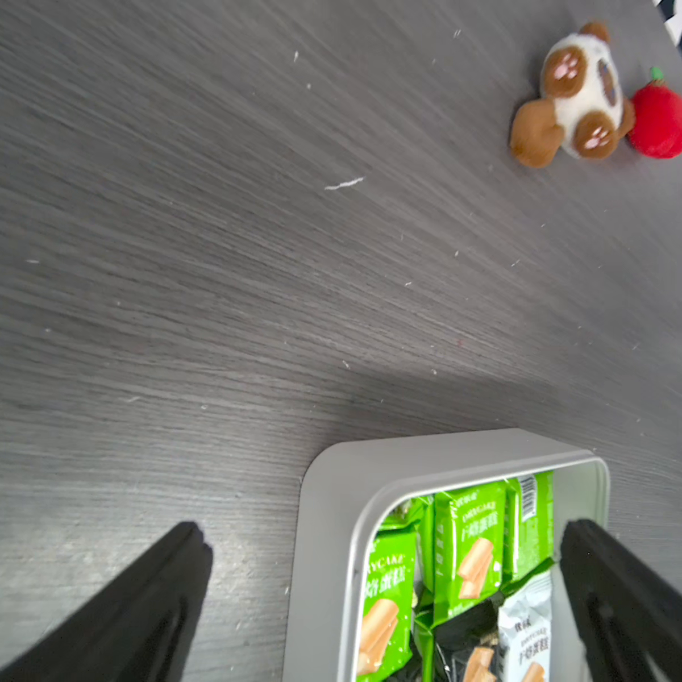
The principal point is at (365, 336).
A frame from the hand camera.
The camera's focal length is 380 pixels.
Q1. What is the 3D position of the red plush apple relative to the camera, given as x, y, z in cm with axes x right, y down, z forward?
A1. (25.7, -16.6, 33.8)

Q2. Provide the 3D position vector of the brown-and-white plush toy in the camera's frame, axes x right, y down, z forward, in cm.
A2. (14.3, -13.7, 26.0)

